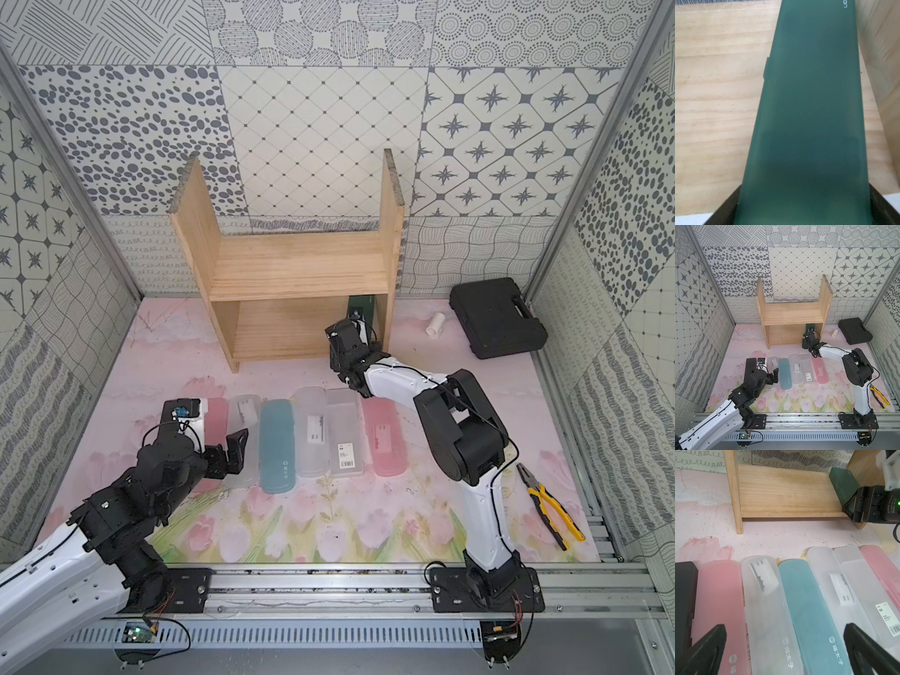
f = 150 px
Q: how far forward must the claw go to be level with the dark green pencil case at (811, 92)
Report lengths in centimetres. Return JSON.
A: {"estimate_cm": 2.7}
Q: Lateral shift needed to align the end effector with the dark green pencil case at (811, 92)? Report lengths in centimetres. Return JSON. Positive means right.
A: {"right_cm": 0.5}
Q: Seen from my wrist camera, is the dark green pencil case at (811, 92) above or below my line, and how far? Report lengths in centimetres. Return JSON. Use signs: + is up.
A: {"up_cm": 5.3}
